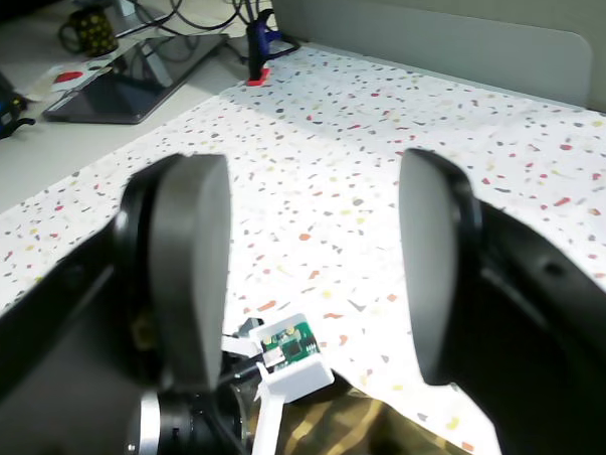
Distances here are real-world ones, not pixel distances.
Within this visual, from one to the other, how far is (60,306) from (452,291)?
0.187 feet

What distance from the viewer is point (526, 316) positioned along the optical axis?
0.074 m

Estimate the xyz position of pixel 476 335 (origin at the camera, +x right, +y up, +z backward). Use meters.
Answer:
(0.028, -0.017, -0.088)

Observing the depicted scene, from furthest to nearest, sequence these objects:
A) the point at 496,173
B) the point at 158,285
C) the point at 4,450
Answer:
1. the point at 496,173
2. the point at 158,285
3. the point at 4,450

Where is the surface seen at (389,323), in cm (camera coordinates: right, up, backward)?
(7.3, -8.1, -47.0)

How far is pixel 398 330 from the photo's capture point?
0.463 metres

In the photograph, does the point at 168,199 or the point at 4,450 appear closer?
the point at 4,450

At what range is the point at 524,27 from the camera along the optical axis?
62.2 cm

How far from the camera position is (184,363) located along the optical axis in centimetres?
9.4

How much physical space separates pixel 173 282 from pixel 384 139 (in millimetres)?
601

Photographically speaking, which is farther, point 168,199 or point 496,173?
point 496,173

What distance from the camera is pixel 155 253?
0.085 metres

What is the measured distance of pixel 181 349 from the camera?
9.2 cm

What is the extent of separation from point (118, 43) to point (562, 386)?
3.516 feet

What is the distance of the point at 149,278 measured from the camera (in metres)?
0.086

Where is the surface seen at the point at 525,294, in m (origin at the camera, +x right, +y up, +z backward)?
(0.030, -0.009, -0.075)

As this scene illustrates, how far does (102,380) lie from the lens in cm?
7.9

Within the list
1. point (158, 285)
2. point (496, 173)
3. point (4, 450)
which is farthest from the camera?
point (496, 173)

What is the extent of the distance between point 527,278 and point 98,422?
0.206 feet

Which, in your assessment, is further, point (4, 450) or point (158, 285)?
point (158, 285)

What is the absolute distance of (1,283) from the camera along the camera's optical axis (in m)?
0.585

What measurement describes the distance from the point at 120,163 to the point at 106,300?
68.5cm
